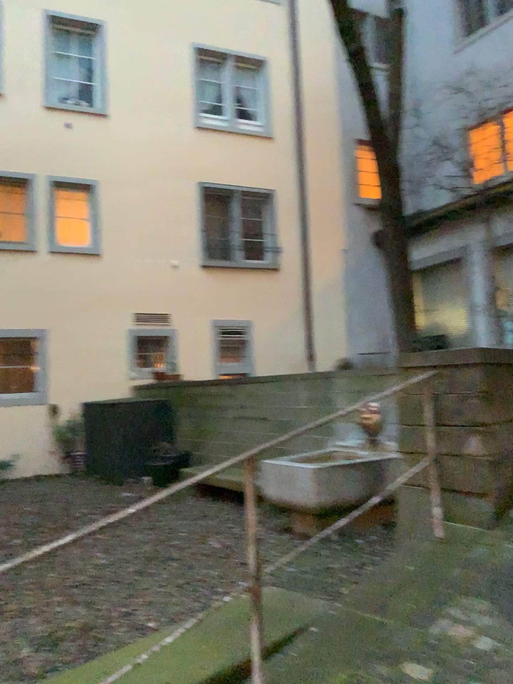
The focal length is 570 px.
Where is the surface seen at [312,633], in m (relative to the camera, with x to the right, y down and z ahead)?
(0.22, 1.15, 2.19)

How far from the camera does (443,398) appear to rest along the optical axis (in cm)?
301

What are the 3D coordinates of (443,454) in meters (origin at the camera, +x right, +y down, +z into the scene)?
(0.99, 0.63, 2.97)

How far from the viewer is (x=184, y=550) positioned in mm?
4527

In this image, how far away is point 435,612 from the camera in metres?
2.12

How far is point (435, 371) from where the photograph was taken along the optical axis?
9.96 ft

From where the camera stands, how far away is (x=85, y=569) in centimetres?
423

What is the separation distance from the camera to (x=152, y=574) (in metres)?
4.04

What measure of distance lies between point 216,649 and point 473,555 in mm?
1175

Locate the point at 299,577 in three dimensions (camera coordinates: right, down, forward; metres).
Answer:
(0.27, 1.51, 3.52)

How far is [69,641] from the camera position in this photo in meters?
3.15

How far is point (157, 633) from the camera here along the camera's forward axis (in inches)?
106

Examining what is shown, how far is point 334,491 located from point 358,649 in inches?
102

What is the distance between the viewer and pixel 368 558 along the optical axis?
3.84 metres
